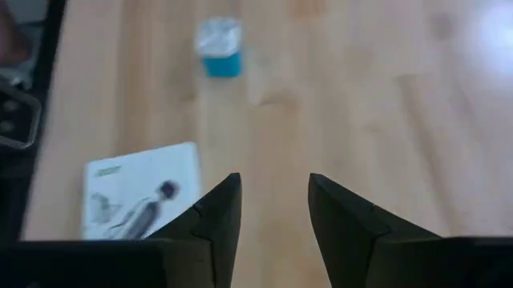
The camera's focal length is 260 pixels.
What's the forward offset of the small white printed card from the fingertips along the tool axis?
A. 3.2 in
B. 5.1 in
A
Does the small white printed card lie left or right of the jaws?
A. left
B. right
A
